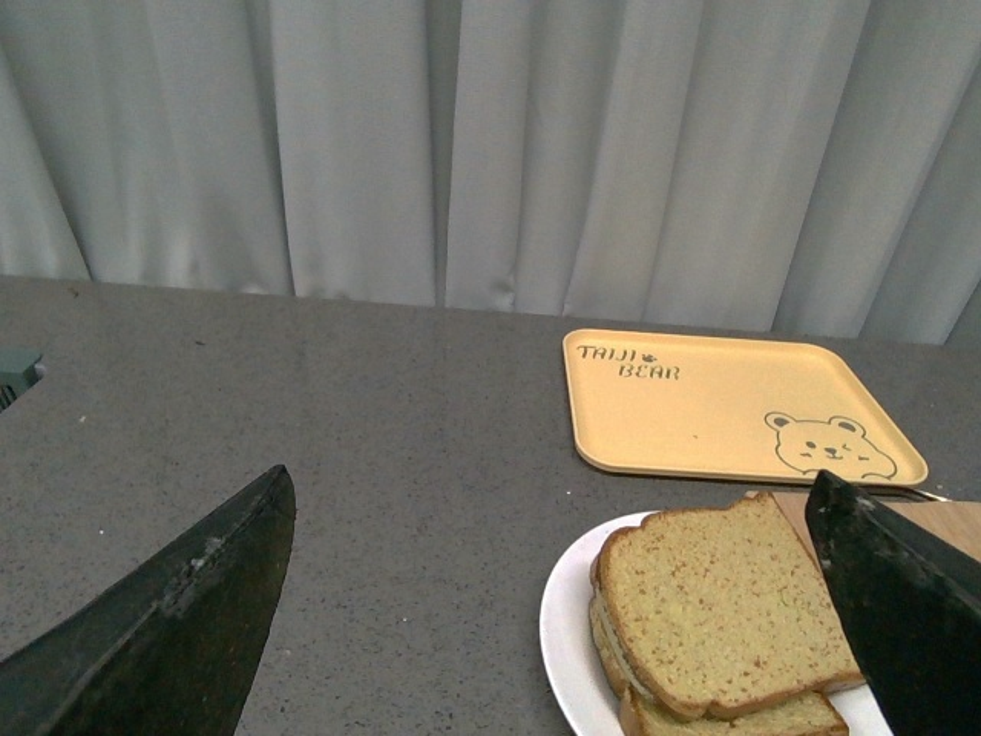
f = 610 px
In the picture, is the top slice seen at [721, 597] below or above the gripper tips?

Below.

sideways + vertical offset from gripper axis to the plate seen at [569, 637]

3.7 centimeters right; 24.4 centimeters down.

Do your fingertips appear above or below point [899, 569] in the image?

Above.

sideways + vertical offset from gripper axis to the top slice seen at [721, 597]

11.7 centimeters right; 20.5 centimeters down.

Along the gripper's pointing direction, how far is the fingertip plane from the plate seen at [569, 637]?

Approx. 15.5 centimeters.

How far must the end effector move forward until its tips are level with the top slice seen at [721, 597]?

Approx. 15.0 centimeters.

